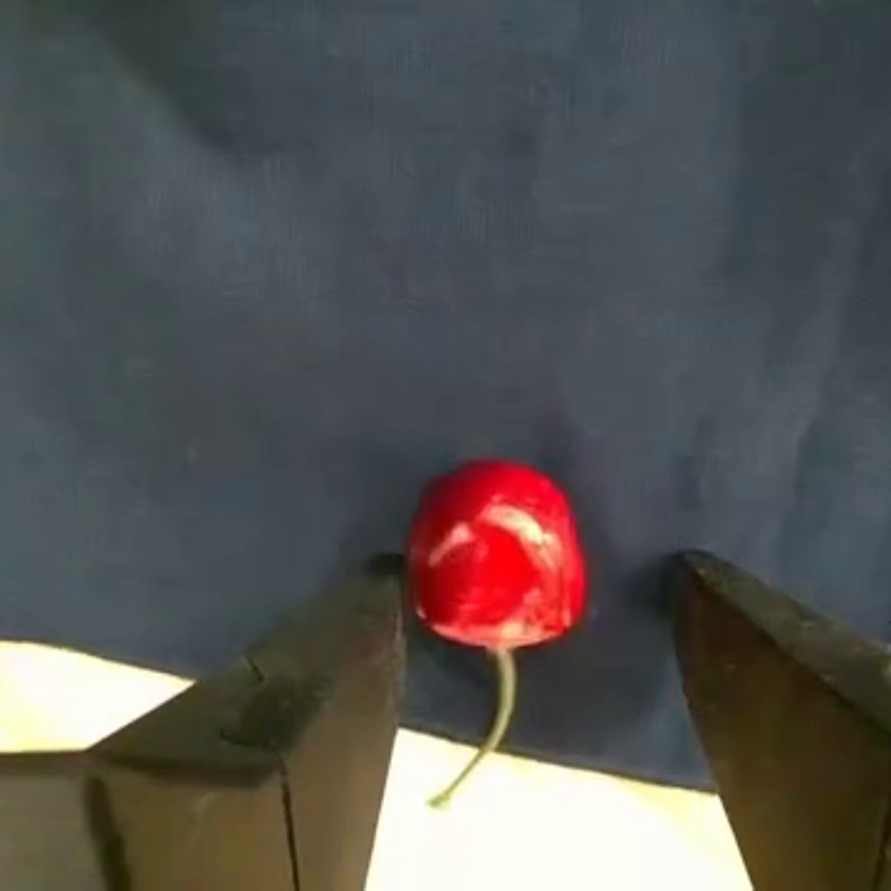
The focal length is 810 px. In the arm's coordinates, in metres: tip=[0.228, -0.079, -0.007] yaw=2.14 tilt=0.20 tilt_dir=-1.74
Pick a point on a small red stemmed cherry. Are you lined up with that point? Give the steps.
Small red stemmed cherry: at (498, 555)
Going straight down, the gripper lands at: (552, 585)
Offset right in the image ≈ -0.005 m
Offset up in the image ≈ 0.008 m
Image right, in the arm's axes = (cos(yaw), sin(yaw)) = (cos(2.14), sin(2.14)) = (-0.539, 0.842)
Image up, in the arm's axes = (-sin(yaw), cos(yaw)) = (-0.842, -0.539)
Move = offset right × image right + offset up × image up = -0.005 × (-0.539, 0.842) + 0.008 × (-0.842, -0.539) = (-0.004, -0.009) m
New position = tip + move = (0.228, -0.079) + (-0.004, -0.009) = (0.224, -0.088) m
Length of the move = √((-0.004)² + (-0.009)²) = 0.010 m
Lined up (within 0.02 m)? 0.010 < 0.02, so yes
